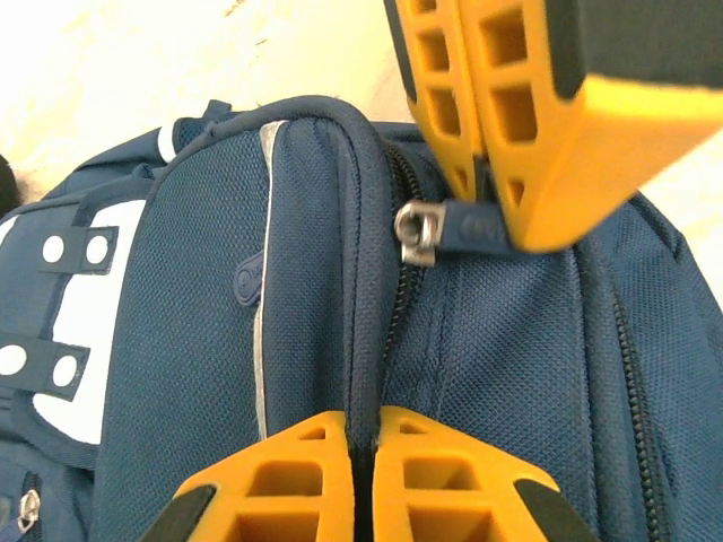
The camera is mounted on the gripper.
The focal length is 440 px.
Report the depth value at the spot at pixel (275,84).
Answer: The depth is 0.360 m.
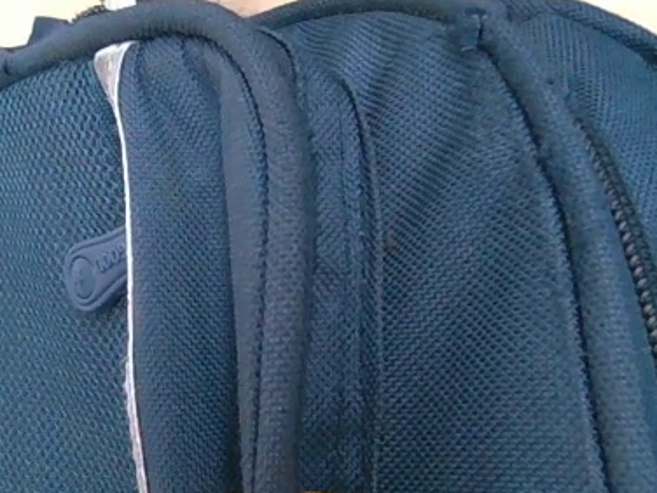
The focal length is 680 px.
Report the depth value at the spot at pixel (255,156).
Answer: The depth is 0.101 m.
